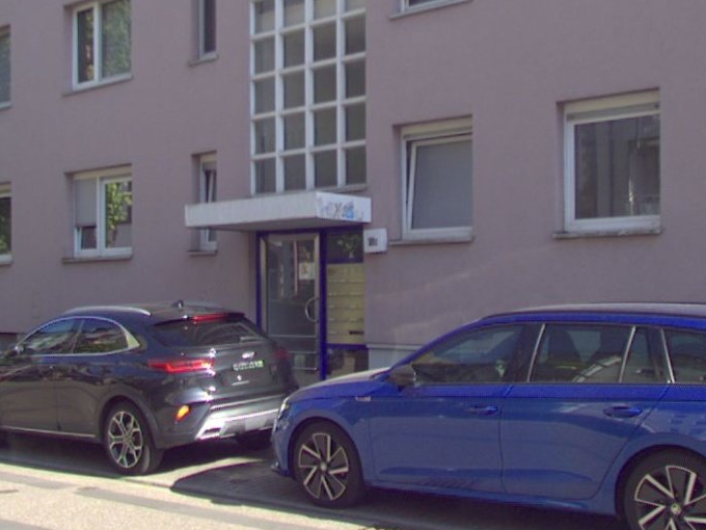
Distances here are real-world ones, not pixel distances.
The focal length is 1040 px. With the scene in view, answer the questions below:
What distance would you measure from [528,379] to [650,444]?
966 millimetres

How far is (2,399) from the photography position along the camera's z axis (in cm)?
1060

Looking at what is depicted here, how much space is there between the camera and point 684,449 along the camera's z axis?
612 cm

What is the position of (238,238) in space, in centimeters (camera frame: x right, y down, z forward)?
(-162, -37, 1454)

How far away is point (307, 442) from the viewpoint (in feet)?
25.5

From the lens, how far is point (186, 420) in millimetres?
8906

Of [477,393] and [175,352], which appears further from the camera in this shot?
[175,352]

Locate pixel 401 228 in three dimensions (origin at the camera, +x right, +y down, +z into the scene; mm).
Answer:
(592, -438, 12936)

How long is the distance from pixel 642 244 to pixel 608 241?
38 centimetres

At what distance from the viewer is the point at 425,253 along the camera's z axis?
12536 millimetres

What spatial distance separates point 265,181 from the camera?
14828 millimetres

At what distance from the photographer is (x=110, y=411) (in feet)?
31.0

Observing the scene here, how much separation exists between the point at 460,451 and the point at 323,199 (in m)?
5.82

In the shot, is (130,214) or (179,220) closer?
(179,220)

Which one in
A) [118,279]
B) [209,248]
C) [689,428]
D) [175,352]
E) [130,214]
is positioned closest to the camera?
[689,428]

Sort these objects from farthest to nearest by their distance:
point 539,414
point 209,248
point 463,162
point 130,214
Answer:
point 130,214 → point 209,248 → point 463,162 → point 539,414

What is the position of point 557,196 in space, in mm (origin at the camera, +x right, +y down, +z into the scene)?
(2208, -716, 11463)

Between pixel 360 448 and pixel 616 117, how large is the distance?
5.50 meters

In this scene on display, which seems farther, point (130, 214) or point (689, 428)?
point (130, 214)

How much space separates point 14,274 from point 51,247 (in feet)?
3.94

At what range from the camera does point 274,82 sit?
14.6m

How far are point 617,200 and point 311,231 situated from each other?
13.2ft

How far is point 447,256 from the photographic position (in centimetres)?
1231
